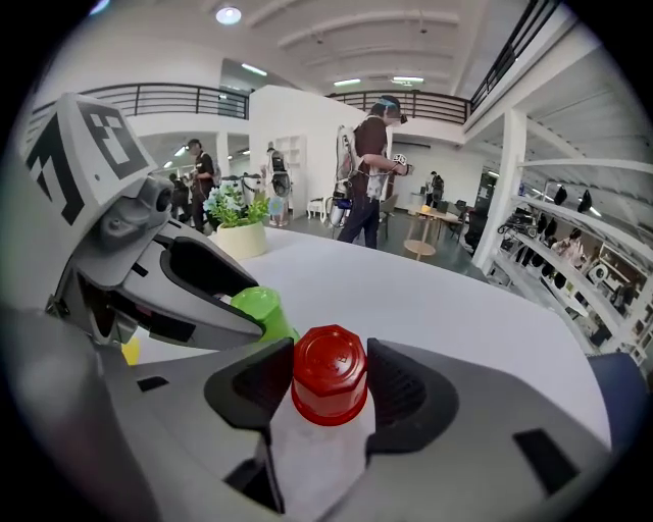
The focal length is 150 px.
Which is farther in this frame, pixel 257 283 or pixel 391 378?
pixel 257 283

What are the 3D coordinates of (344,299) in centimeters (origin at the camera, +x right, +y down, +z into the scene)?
(2.2, 6.1, 25.1)

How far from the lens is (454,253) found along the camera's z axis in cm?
236.9

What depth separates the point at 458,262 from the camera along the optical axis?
207.2 centimetres

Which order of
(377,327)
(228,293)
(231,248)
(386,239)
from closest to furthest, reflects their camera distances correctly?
(228,293)
(377,327)
(231,248)
(386,239)

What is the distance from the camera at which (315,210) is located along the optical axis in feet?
12.06

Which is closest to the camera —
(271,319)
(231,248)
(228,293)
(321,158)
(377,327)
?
(271,319)

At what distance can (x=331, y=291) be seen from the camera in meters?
0.27

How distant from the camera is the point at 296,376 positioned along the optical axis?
81 mm

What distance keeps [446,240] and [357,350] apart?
12.592 feet

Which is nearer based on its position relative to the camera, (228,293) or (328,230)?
(228,293)

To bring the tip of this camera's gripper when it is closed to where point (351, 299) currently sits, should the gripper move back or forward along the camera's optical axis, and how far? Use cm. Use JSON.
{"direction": "forward", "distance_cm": 14.6}

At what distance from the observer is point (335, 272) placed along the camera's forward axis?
31.8 cm

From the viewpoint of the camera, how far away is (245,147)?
152.14 inches

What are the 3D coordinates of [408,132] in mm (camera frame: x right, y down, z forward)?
(2129, -3581, 3228)

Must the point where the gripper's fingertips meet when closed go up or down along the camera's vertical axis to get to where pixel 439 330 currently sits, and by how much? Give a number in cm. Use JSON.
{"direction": "down", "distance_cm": 4.9}

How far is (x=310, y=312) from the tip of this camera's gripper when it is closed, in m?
0.12

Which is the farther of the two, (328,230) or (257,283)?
(328,230)

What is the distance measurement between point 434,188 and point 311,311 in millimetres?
5490

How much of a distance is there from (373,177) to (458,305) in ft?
3.63

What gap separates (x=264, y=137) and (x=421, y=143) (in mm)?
4710

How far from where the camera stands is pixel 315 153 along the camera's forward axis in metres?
3.17

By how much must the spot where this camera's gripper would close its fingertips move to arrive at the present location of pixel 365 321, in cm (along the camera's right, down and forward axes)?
(5.7, 3.3, 10.6)

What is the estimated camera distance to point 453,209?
276.9cm

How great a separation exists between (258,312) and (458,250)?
3.47 metres

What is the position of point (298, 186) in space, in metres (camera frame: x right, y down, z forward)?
(-0.789, -1.855, 3.494)

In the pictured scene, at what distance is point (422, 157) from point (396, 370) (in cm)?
595.9
